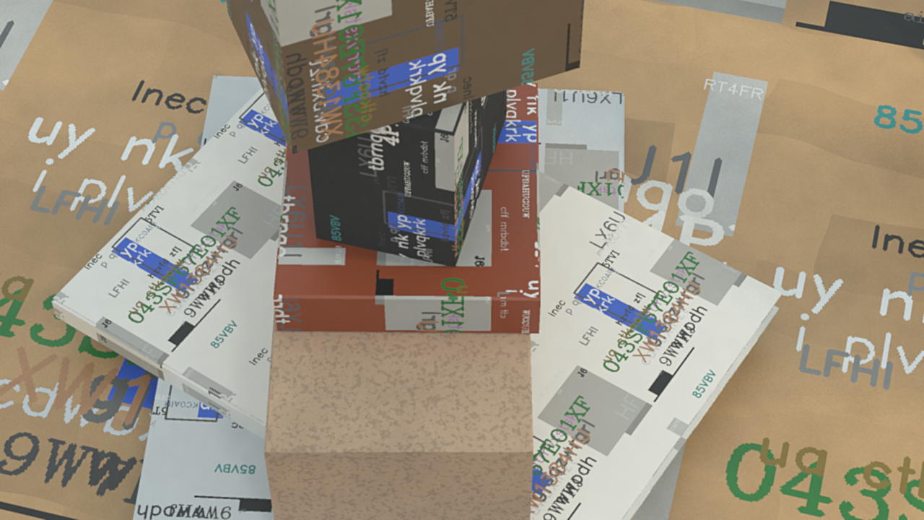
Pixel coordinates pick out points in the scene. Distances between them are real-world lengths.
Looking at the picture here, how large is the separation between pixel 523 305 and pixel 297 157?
0.323 ft

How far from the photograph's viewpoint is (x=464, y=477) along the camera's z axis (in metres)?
0.645

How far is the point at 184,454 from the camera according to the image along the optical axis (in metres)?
0.703

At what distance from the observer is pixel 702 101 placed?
825 millimetres

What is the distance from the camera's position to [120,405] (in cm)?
73.3

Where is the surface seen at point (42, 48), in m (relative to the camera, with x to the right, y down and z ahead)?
(-0.180, -0.090, 0.845)

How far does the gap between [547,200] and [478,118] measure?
0.128 m

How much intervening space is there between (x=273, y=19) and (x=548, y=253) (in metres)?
0.217

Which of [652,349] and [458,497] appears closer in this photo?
[458,497]

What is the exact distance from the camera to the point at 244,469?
2.292ft

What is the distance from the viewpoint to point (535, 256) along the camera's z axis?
65.5cm

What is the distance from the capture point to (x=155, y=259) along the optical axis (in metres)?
0.743

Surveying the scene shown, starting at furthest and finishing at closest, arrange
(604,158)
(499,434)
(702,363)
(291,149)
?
(604,158)
(702,363)
(499,434)
(291,149)

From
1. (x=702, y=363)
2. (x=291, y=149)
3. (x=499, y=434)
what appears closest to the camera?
(x=291, y=149)

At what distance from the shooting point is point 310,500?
2.156 feet

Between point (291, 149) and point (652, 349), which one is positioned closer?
point (291, 149)

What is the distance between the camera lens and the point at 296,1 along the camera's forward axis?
0.545 metres

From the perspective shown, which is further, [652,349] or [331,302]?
[652,349]

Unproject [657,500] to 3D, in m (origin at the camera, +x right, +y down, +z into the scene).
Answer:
(0.070, 0.086, 0.708)

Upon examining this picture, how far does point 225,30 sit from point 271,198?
121 millimetres

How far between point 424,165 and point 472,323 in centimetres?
6.7

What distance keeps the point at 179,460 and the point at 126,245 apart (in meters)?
0.093

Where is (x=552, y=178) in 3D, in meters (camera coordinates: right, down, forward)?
(0.035, -0.032, 0.767)
